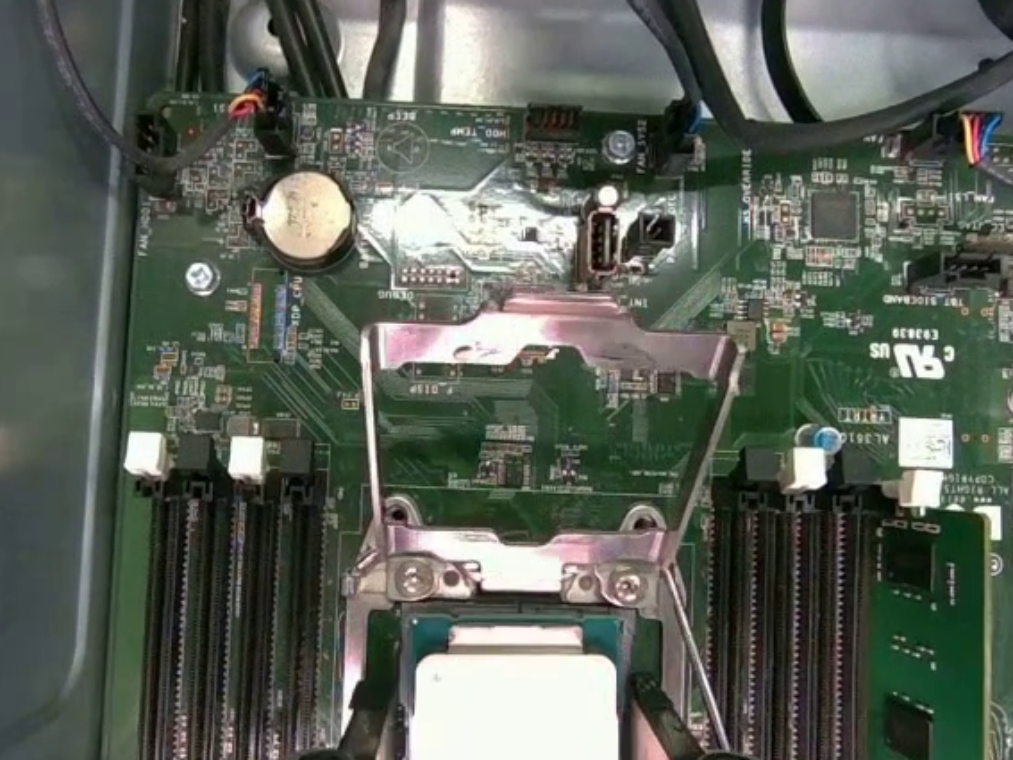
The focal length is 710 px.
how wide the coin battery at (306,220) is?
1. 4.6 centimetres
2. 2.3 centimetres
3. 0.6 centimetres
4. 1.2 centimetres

2. 2.3 centimetres

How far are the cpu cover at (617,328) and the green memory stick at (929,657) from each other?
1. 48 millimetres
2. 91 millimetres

2. 91 millimetres

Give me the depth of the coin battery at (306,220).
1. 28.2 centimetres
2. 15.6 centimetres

2. 15.6 centimetres

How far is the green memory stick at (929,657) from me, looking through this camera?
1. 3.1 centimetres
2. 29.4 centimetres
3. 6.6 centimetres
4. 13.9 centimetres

4. 13.9 centimetres

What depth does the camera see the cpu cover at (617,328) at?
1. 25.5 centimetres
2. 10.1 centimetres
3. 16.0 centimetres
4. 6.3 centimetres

3. 16.0 centimetres

